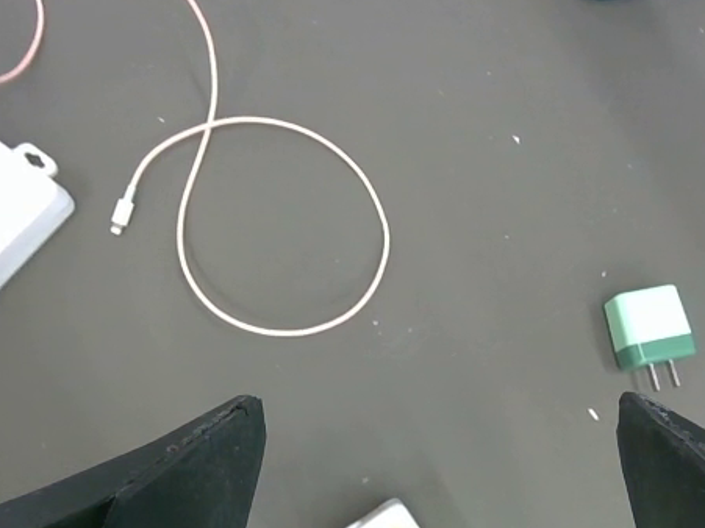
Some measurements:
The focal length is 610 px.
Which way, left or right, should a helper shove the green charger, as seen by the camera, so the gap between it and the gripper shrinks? left
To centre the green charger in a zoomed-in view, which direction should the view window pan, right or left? right
